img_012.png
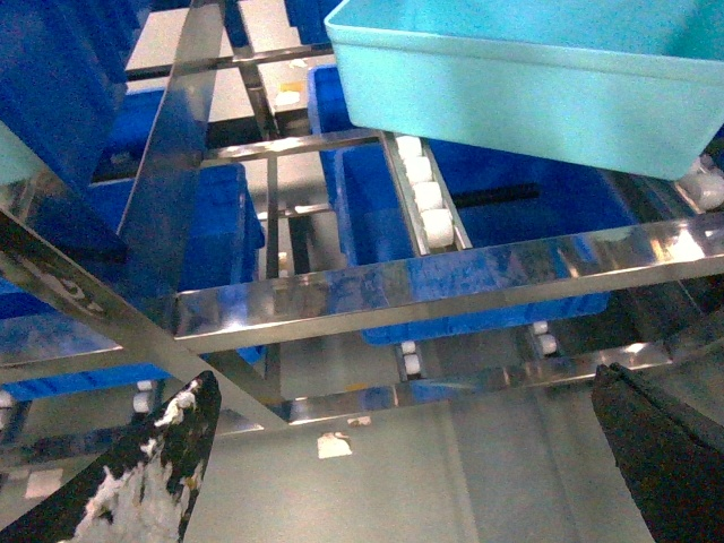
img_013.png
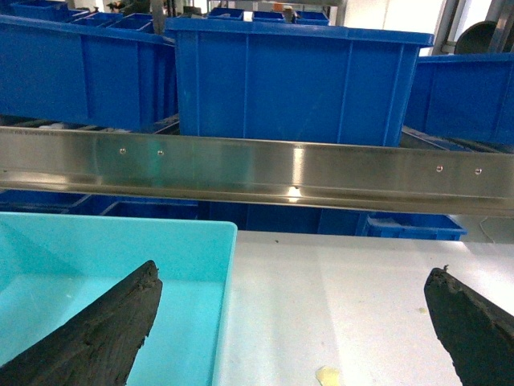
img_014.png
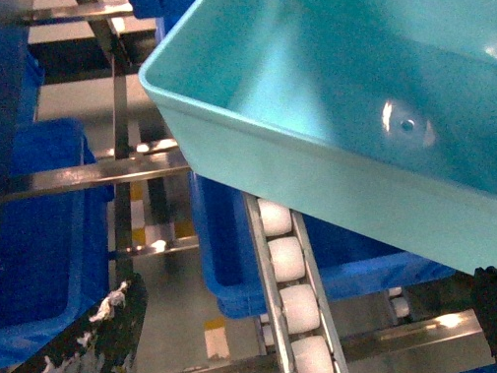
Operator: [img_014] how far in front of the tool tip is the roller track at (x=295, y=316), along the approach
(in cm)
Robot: That'd be 10.3 cm.
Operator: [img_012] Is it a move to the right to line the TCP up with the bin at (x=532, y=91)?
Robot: yes
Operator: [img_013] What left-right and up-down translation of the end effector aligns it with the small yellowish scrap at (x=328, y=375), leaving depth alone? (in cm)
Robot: Move the gripper 6.3 cm to the right and 27.7 cm down.
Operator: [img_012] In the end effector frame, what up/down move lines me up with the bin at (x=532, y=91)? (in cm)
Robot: Moving 1.4 cm up aligns it.
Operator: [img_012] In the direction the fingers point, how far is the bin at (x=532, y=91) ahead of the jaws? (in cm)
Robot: That'd be 31.7 cm.
